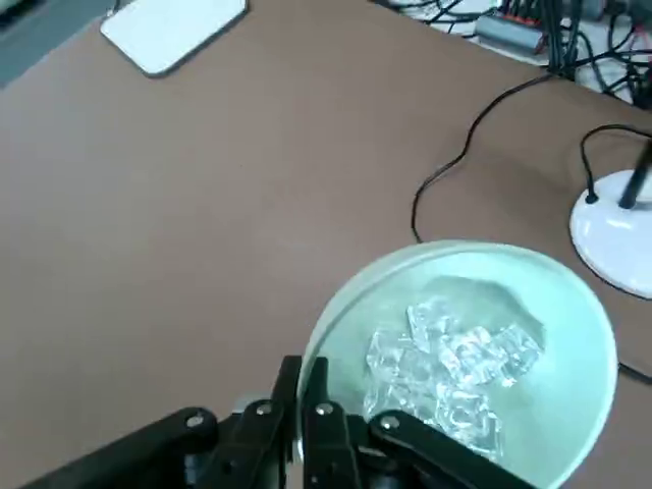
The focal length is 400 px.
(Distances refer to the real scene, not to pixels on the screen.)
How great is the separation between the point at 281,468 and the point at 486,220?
380mm

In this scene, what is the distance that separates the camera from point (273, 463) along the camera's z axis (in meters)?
0.10

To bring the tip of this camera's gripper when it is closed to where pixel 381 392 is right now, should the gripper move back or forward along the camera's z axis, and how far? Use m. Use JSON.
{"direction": "forward", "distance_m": 0.037}

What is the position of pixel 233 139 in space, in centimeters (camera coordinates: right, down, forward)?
(-14.1, -16.7, 59.2)

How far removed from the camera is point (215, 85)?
667 millimetres

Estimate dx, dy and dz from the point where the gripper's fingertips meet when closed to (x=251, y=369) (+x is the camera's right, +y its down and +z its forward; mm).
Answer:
(-73, 75, 261)

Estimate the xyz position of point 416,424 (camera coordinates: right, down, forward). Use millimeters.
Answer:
(23, 45, 102)

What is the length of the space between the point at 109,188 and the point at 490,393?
618 mm

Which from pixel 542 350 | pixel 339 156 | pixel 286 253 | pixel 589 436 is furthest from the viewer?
pixel 339 156

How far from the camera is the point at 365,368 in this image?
19.2 centimetres

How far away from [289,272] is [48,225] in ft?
1.39

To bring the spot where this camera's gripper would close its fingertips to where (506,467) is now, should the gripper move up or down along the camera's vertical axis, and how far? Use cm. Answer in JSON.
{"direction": "down", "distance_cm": 4.4}

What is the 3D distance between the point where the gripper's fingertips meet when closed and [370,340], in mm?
47

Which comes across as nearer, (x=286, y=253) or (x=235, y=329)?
(x=235, y=329)

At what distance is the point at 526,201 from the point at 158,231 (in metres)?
0.46

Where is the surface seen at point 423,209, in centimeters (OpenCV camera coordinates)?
(11.0, -4.7, 45.5)

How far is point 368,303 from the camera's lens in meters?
0.19

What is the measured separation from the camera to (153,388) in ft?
1.43

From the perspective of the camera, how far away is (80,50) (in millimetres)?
851

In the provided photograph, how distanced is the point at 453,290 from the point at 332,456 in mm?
119

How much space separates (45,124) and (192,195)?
1.400 ft

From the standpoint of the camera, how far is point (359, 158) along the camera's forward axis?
0.51 m

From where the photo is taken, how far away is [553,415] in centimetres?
16.6

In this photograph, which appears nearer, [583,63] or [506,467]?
[506,467]

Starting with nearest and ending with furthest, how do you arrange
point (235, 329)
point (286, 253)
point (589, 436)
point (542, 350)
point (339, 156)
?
point (589, 436) → point (542, 350) → point (235, 329) → point (286, 253) → point (339, 156)

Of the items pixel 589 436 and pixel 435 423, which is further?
pixel 435 423

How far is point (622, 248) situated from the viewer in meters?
0.37
